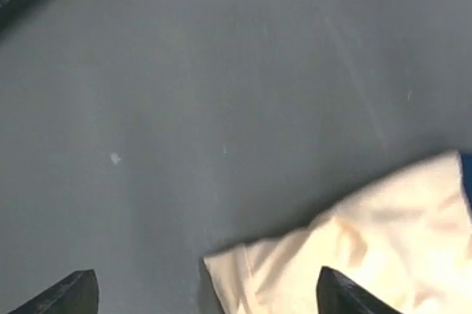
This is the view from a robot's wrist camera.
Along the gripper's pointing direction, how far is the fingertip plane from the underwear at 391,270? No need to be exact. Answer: Moving straight along its axis, the tool tip reaches the level of the underwear at 391,270 after 4 inches.
